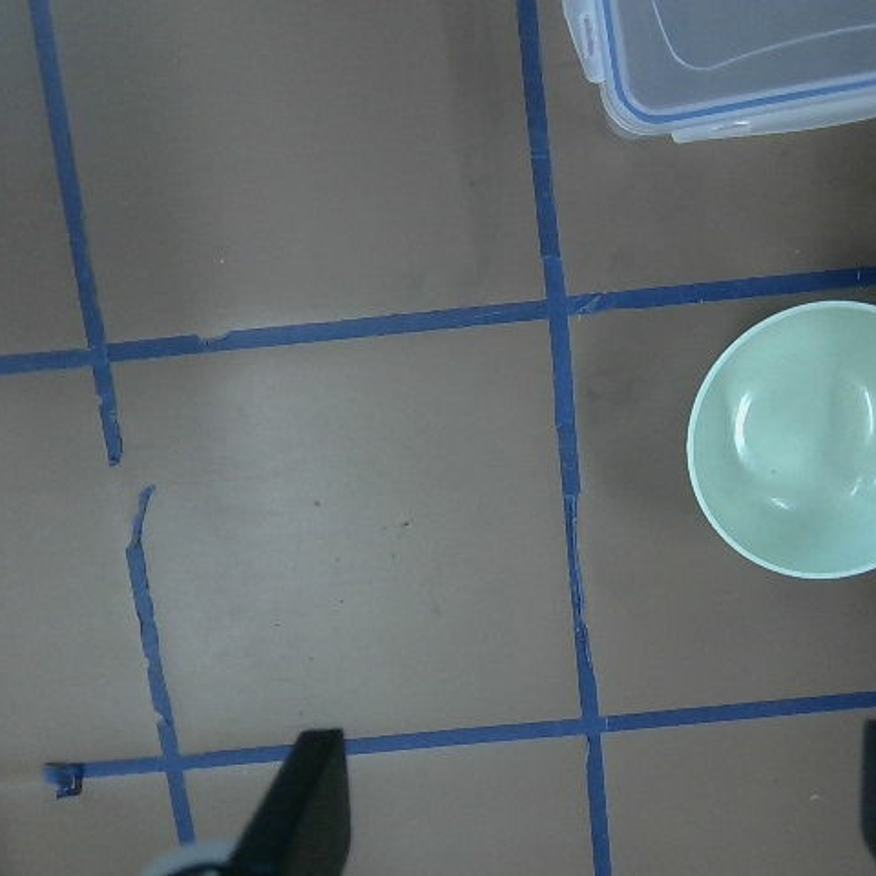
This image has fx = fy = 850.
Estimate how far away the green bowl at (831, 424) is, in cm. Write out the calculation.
Real size ≈ 13.5 cm
Edges: (827, 302), (827, 577)
Apparent size = 577 − 302 = 275 px
Distance from the camera = focal length × real size ÷ apparent size = 850 × 13.5 ÷ 275 = 41.7 cm
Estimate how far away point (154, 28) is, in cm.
42.4
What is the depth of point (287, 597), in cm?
48.0
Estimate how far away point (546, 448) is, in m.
0.46
